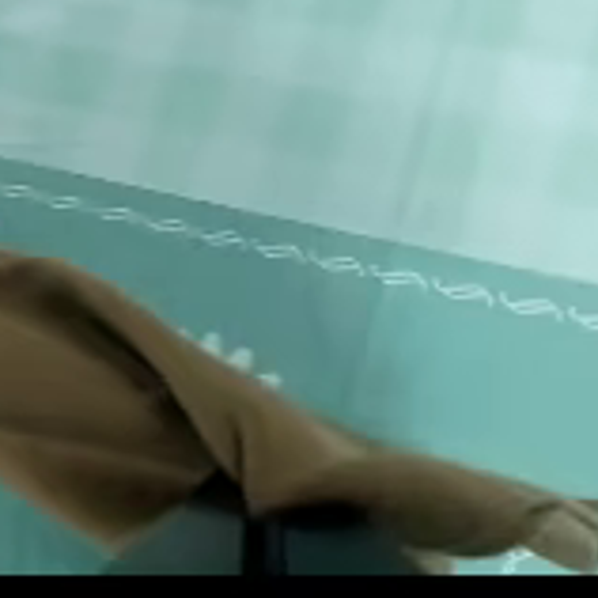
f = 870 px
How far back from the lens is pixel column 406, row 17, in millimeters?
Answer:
504 millimeters
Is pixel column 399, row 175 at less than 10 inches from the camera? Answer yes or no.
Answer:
No
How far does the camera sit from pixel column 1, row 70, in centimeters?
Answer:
55.1 centimeters
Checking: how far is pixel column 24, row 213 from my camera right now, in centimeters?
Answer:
52.5 centimeters
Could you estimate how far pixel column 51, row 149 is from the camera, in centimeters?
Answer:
53.4 centimeters
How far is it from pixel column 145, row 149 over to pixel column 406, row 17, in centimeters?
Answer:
17.1 centimeters
